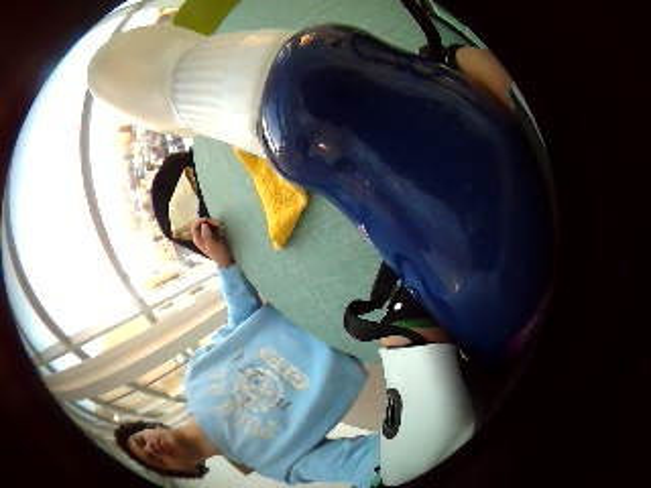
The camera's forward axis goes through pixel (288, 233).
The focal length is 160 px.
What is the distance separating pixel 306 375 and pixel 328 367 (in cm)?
5.5

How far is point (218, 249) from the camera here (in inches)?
15.19

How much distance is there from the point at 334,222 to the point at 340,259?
5.4 cm

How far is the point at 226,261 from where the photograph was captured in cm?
40.7

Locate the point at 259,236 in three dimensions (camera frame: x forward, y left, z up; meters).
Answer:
(0.315, 0.059, -0.007)

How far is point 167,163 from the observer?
0.593 metres

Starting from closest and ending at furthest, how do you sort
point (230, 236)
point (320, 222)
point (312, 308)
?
point (320, 222)
point (312, 308)
point (230, 236)

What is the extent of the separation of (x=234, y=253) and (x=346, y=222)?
1.030ft

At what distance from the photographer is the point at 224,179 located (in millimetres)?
328

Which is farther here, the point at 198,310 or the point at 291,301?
the point at 198,310

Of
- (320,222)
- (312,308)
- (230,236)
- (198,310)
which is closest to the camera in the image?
(320,222)

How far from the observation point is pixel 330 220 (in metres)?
0.205

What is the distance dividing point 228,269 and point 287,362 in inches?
11.32

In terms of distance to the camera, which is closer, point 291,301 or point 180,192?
point 291,301

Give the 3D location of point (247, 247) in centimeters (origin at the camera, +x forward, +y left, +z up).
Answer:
(35.8, 9.6, -3.2)

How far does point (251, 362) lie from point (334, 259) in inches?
13.52

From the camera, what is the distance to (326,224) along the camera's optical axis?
211mm

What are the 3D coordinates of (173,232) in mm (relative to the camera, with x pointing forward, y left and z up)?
(598, 506, 3)

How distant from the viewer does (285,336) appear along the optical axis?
14.81 inches

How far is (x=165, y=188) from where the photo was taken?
2.002ft

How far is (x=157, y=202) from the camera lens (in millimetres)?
591

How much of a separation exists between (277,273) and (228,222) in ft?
0.575

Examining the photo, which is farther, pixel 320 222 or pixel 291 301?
pixel 291 301
